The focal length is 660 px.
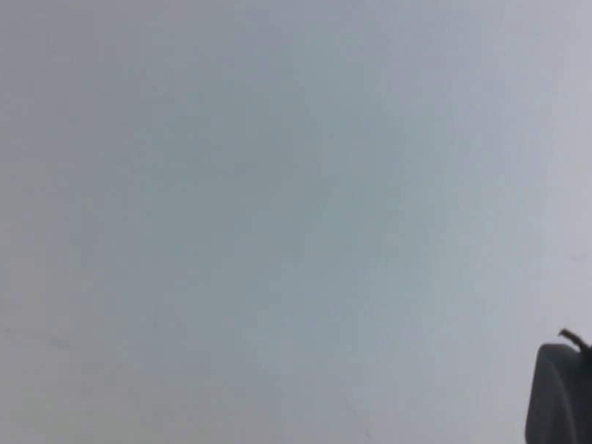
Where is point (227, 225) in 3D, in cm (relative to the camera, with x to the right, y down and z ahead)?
(-6.5, 0.3, 62.7)

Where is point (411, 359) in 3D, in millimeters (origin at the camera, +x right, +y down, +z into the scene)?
(115, 137, 656)

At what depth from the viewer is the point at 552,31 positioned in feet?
1.99

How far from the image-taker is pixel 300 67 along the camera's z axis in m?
0.60

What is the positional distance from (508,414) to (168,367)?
0.34 meters

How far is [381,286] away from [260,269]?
11.9 centimetres

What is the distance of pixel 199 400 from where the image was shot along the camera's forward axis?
2.153ft

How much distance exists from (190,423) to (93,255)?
0.622ft

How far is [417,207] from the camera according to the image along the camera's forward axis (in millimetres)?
631

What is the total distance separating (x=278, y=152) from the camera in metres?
0.62

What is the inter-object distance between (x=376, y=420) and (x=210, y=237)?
0.815ft

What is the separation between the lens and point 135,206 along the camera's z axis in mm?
621

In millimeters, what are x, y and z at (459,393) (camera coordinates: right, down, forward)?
(165, 173, 663)

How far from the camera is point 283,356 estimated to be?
650mm

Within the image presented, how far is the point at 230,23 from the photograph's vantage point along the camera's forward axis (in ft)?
1.95

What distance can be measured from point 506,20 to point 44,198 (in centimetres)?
45.1

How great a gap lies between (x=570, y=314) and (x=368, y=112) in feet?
0.94

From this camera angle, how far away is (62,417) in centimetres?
65.5
